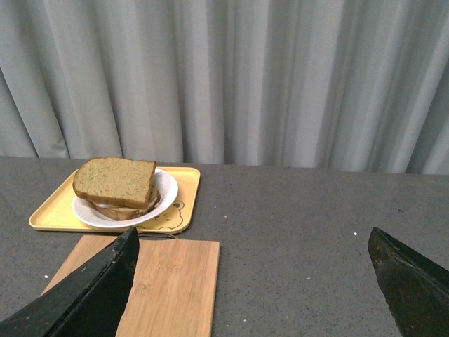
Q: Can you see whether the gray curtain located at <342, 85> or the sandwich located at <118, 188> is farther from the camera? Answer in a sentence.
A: The gray curtain is further away.
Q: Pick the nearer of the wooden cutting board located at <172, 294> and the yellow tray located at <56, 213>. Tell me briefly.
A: Going with the wooden cutting board.
